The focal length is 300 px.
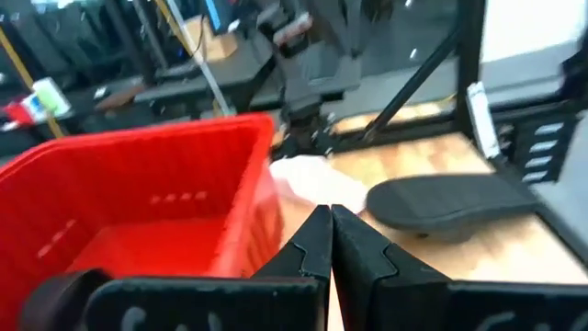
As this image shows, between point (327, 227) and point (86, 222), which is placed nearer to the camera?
point (327, 227)

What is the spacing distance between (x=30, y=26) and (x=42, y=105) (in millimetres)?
2063

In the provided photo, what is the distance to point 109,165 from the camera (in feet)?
1.778

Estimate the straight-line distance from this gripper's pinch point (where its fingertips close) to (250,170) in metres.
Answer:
0.268

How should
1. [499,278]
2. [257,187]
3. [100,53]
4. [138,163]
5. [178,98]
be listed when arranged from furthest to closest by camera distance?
[100,53] > [178,98] > [138,163] > [499,278] > [257,187]

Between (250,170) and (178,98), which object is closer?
(250,170)

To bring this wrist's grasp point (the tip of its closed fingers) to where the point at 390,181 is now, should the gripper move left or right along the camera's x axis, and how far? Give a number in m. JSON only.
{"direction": "right", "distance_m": 0.140}

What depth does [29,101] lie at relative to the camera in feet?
6.146

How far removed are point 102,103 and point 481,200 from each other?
6.990ft

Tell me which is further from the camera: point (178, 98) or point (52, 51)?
point (52, 51)

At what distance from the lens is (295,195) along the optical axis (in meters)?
0.598

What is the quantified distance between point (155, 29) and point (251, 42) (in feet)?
7.799

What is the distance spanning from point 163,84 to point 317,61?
57.0 cm

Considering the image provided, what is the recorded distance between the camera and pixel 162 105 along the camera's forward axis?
3.476 ft

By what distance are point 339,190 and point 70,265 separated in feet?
1.709

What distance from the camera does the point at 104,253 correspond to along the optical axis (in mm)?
564

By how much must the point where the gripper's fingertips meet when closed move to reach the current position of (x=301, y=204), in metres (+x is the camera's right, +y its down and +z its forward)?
(0.000, 0.054, 0.490)

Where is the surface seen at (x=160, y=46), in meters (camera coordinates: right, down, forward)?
(-1.498, -1.340, 3.243)

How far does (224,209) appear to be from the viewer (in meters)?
0.583

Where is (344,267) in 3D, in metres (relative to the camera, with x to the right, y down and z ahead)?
(0.013, 0.027, 0.082)

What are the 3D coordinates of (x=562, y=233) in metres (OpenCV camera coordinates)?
(0.383, 0.093, 0.423)

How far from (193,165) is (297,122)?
0.263m

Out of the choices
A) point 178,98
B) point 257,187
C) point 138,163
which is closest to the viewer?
point 257,187

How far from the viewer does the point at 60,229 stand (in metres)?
0.536

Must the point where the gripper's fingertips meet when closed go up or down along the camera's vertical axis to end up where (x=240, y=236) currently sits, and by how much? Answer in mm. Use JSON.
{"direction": "down", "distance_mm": 44}

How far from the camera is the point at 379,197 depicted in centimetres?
45.1

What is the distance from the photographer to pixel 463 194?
43.8 cm
